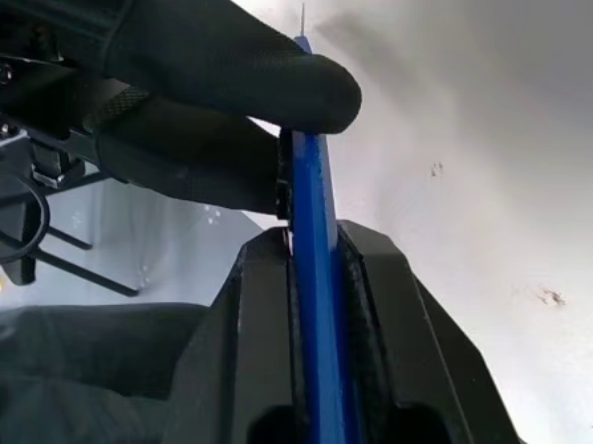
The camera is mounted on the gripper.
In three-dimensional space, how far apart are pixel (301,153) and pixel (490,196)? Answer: 0.054 m
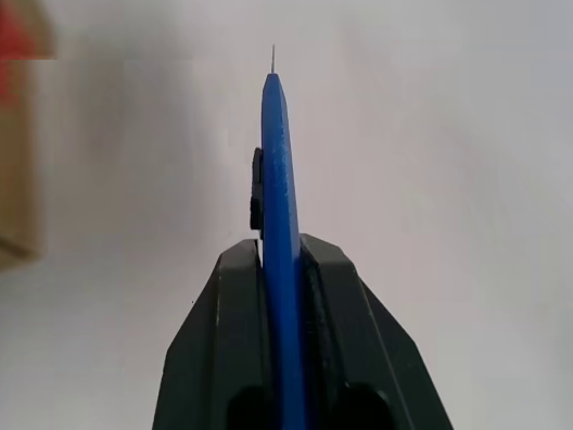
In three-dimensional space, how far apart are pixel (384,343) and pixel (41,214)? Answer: 0.201 m
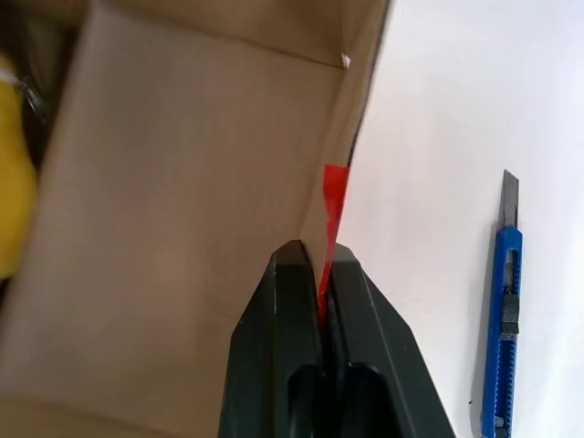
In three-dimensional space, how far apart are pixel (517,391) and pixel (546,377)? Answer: 0.019 m
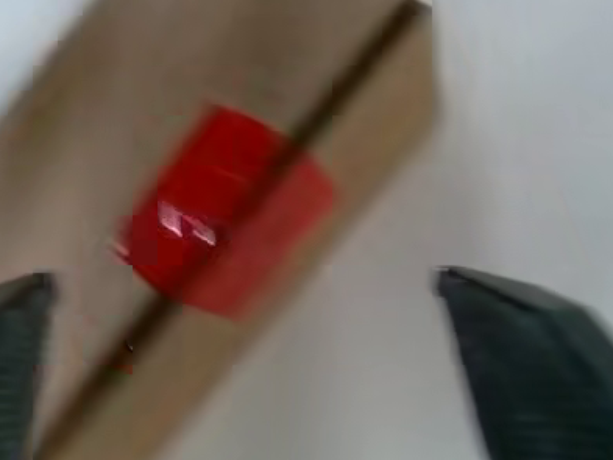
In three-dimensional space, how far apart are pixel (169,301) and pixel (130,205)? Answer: 0.028 m
